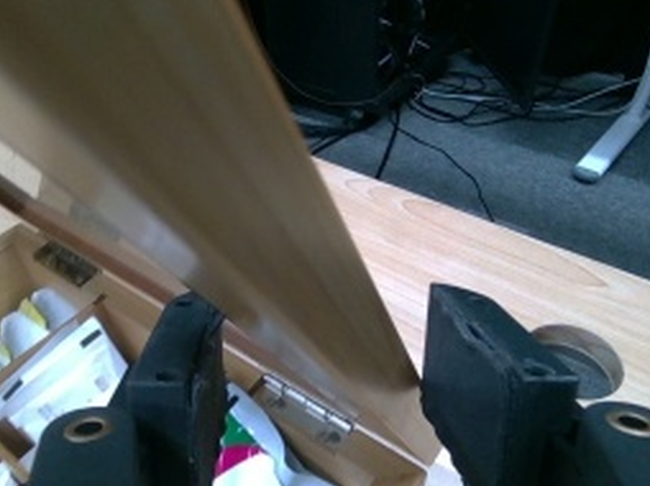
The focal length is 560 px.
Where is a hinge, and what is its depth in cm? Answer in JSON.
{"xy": [300, 410], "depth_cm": 19.5}
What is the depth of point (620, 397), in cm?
27.2
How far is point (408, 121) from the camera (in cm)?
174.7
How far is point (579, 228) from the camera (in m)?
1.33
